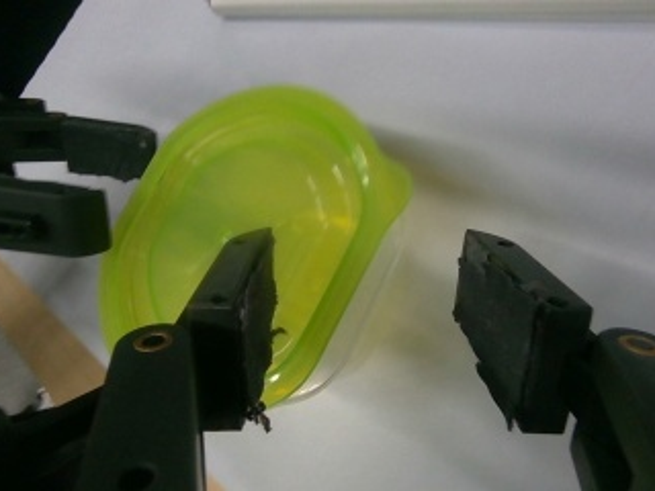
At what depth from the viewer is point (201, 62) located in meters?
0.284

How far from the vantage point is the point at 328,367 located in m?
0.170

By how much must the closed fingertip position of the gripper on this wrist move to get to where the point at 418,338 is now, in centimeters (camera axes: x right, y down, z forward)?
(2.5, 2.4, 4.5)

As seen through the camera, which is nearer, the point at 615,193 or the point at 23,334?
the point at 615,193

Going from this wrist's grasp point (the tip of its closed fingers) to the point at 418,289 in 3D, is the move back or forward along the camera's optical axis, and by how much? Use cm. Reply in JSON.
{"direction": "forward", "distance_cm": 5.1}

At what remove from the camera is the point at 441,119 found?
183mm

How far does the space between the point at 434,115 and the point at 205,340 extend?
5.81 inches

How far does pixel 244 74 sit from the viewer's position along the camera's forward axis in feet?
0.844

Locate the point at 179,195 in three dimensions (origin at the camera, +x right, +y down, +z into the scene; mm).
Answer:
(-53, -18, 157)

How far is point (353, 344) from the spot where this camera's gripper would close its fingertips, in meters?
0.064

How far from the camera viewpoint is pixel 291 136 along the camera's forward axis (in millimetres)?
132

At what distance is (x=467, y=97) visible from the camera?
0.594 ft

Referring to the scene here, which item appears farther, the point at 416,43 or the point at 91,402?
the point at 416,43

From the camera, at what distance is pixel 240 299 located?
0.076 metres

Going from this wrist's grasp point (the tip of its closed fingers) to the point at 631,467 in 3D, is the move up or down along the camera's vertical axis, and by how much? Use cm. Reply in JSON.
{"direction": "down", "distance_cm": 1.8}

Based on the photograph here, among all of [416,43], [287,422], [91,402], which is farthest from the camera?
[416,43]

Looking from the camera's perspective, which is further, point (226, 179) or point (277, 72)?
point (277, 72)

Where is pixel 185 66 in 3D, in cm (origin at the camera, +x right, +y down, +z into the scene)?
(-9.4, -11.8, 29.1)

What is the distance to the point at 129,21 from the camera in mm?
356

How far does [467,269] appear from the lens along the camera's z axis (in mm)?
100

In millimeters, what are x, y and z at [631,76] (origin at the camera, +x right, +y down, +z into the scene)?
(104, -58, 152)

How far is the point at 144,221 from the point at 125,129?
5.7 cm

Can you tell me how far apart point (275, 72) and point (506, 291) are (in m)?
0.202

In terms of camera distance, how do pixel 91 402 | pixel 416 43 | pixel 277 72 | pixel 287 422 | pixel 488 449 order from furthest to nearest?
pixel 277 72 > pixel 416 43 > pixel 287 422 > pixel 488 449 > pixel 91 402

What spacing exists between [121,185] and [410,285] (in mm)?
205

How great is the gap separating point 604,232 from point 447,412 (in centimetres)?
7.6
